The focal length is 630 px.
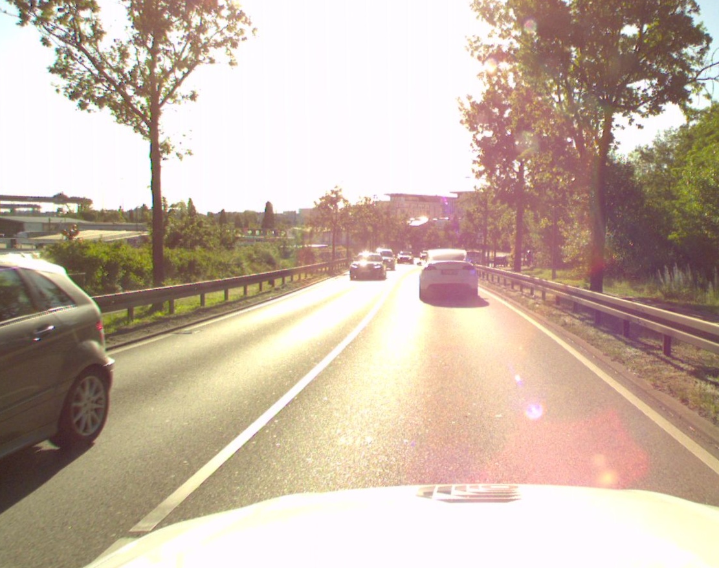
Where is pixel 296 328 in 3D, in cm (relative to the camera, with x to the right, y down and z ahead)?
(-115, 86, 1298)

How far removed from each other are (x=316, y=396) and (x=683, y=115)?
1322 centimetres

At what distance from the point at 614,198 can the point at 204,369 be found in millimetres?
25979

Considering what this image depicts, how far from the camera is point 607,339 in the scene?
9.73 meters

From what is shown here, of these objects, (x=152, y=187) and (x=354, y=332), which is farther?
(x=152, y=187)

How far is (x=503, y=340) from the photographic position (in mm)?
10431

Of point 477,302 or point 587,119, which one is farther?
point 477,302

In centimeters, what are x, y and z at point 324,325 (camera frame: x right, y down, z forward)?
(-63, 83, 1337)

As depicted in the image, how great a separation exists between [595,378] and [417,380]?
82.3 inches

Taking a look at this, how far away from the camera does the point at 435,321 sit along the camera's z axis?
13.6 m

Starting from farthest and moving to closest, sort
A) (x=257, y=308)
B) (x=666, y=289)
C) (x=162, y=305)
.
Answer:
(x=666, y=289), (x=257, y=308), (x=162, y=305)

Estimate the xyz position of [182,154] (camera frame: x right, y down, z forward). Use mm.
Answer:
(-4239, -3209, 16328)

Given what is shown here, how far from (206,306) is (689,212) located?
76.3 feet

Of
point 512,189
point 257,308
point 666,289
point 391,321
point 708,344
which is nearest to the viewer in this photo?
point 708,344

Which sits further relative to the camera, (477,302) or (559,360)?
(477,302)

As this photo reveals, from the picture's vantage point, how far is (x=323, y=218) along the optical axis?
167 ft

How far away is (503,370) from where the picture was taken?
25.6ft

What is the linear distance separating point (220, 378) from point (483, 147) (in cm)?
1925

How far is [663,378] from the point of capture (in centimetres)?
668

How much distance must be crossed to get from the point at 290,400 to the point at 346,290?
710 inches

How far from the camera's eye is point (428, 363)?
28.0 feet

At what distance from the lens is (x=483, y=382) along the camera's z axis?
7112mm

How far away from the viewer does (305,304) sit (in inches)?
749
